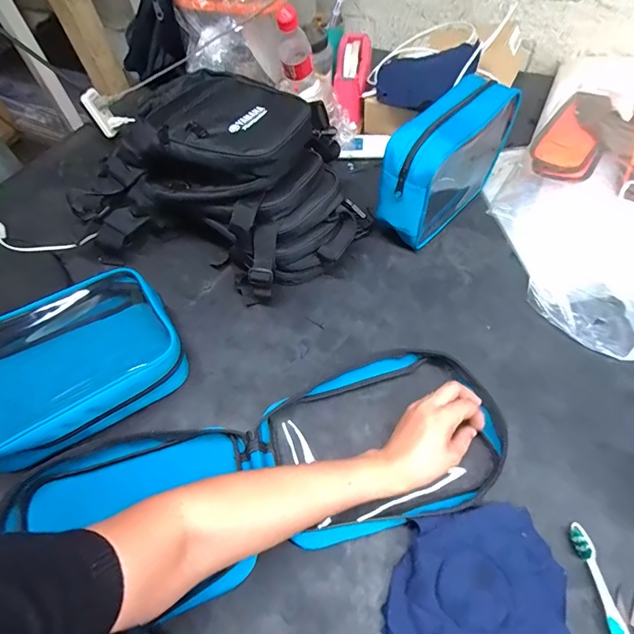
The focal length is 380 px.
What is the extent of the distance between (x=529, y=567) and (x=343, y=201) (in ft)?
1.587

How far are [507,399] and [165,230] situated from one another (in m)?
0.563

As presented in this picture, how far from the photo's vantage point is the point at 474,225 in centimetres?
62.5

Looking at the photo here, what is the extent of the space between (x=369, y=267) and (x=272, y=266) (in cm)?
15.7

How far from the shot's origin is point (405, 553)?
0.378 meters

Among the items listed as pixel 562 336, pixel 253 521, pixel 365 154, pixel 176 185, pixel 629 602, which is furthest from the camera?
pixel 365 154

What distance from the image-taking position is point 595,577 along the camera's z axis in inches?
14.07

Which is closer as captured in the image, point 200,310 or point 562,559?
point 562,559

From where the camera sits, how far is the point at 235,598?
36.6 cm

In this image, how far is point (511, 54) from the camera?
724 mm

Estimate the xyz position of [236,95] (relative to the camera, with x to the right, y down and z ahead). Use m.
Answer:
(-0.114, -0.313, 0.538)

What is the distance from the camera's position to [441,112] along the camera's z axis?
0.509m

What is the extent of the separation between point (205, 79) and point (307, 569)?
0.669 meters

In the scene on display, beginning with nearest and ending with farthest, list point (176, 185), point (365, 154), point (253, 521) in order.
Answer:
point (253, 521)
point (176, 185)
point (365, 154)

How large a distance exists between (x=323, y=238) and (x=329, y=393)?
0.722 ft

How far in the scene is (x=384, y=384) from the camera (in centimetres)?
47.8

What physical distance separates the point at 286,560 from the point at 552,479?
0.977 ft

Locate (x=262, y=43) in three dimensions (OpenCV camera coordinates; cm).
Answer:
(-10.0, -50.1, 70.0)

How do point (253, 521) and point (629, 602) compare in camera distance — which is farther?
point (629, 602)

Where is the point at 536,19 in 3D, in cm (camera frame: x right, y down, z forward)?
(47.6, -64.5, 82.6)

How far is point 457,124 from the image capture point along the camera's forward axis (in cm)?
49.9

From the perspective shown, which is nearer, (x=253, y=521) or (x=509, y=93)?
(x=253, y=521)

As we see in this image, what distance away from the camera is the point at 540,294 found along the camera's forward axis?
533 mm
